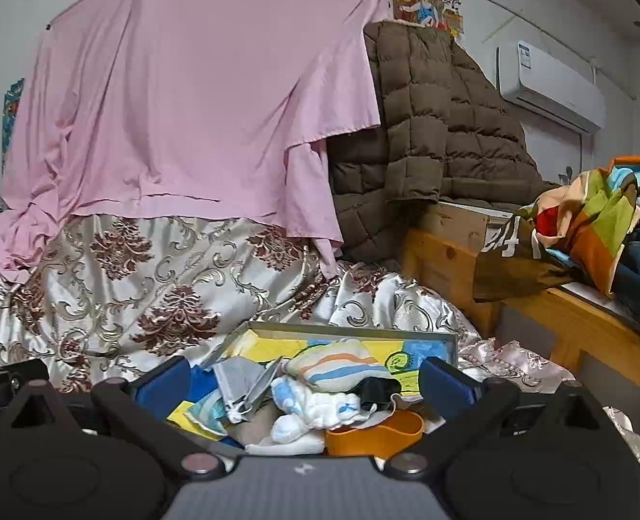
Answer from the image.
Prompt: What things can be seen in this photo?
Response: There is a pink cloth, a brown quilted item, a patterned satin cover, an air conditioner, a wooden frame, a colourful cloth, and a box holding rolled socks, face masks and an orange container.

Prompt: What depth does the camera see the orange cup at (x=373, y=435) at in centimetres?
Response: 31.1 centimetres

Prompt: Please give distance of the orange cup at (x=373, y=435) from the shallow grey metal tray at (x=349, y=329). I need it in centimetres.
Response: 23.0 centimetres

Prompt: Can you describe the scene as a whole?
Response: A cluttered room shows a shallow box of small items, including cloth pieces and face masks, in front of a shiny patterned fabric. A pink cloth and a brown quilted item hang behind it, with a wooden frame and colourful cloth to the right. A white air conditioner is mounted on the wall, and the dark gripper is in the foreground.

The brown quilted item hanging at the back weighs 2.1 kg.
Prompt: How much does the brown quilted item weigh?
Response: 2.1 kg

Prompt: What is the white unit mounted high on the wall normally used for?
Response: It is an air conditioner, used to cool or heat the air in a room.

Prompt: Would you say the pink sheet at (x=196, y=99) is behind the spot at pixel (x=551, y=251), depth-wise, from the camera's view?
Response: yes

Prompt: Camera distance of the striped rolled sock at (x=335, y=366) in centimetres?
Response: 35.7 centimetres

